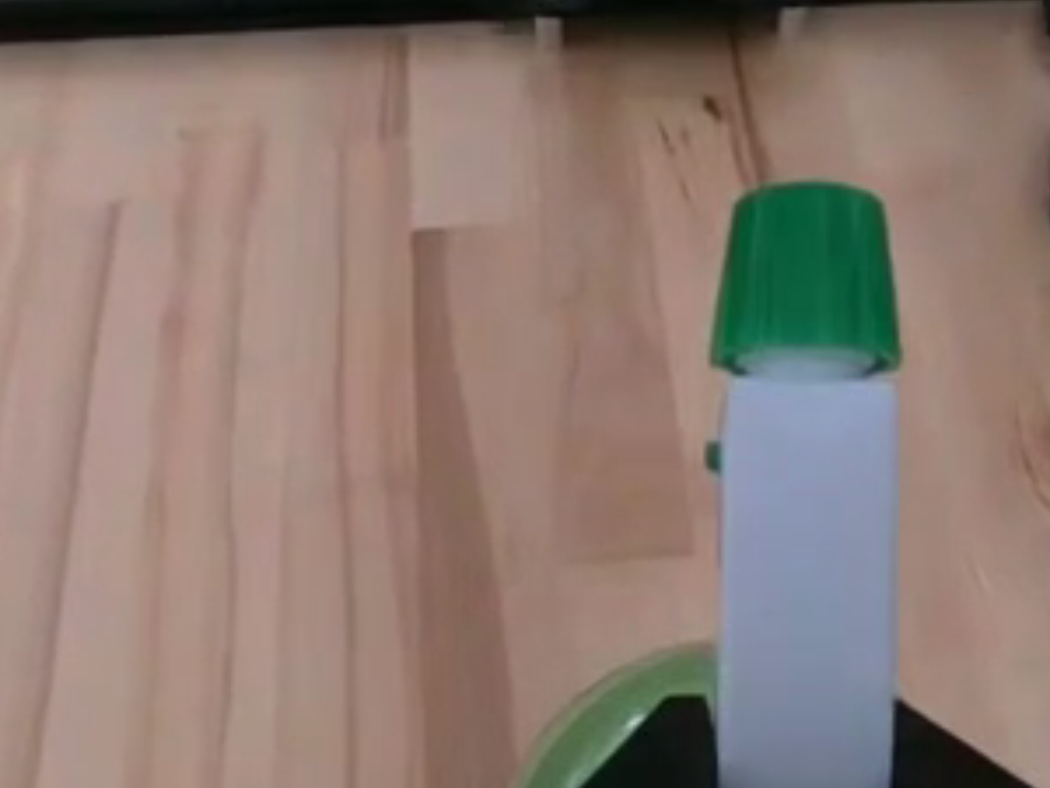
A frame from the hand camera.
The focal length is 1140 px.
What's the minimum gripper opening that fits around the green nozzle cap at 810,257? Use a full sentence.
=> The green nozzle cap at 810,257 is roughly 1.3 cm across.
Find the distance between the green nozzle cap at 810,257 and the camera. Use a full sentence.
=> Seen from the camera, the green nozzle cap at 810,257 lies at a depth of 8.8 cm.
